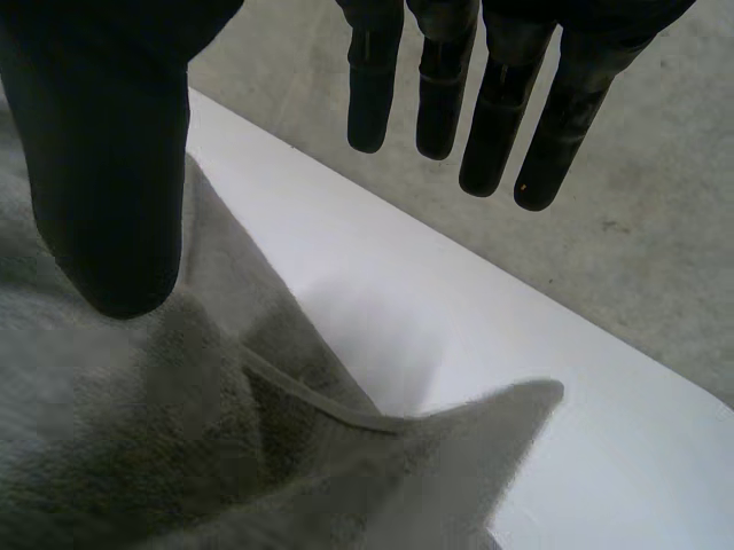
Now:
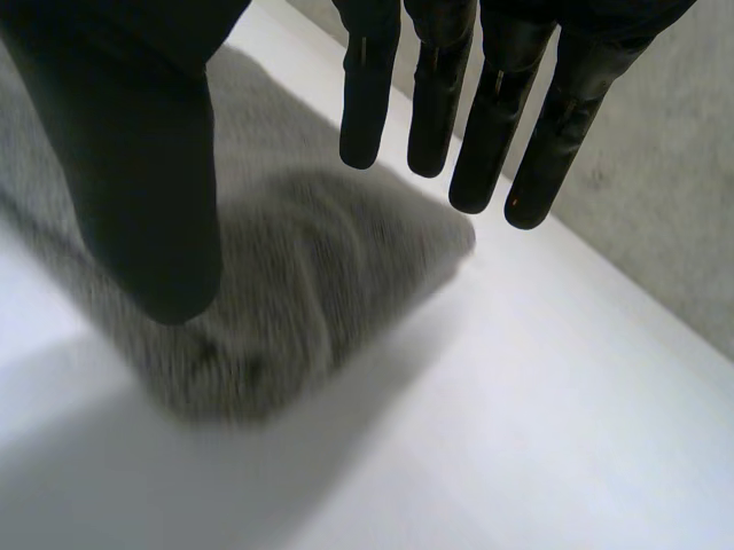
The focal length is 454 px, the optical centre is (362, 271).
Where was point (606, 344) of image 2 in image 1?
[462, 360]
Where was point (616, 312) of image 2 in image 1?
[476, 312]
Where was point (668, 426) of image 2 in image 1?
[542, 447]
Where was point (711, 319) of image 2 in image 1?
[580, 291]
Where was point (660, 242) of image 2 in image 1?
[514, 220]
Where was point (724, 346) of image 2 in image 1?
[597, 317]
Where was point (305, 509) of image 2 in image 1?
out of view
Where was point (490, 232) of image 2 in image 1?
[308, 251]
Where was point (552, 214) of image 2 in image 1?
[401, 209]
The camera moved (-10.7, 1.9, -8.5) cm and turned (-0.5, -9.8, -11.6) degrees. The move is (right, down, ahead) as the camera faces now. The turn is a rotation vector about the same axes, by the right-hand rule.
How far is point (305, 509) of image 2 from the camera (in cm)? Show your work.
Same point in image 1: out of view, so can't triangulate
Depth by eye ≈ 22.0 cm
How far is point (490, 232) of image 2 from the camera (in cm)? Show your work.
Same point in image 1: (308, 251)
Lens distortion: small
With the camera's turn undone = (308, 251) rotated by (0.5, 9.8, 11.6) degrees = (391, 245)
Shift in x = 391 - 490 = -99 px
Pixels from centre = 391 - 362 = 29 px
Depth = (focal length * move right - pixels from centre * move ahead) / shift = (454 * (-10.7) - 29 * (-8.5)) / (-99) = (-4857.8 - (-246.5)) / (-99) = -4611.3 / (-99) = 46.6 cm
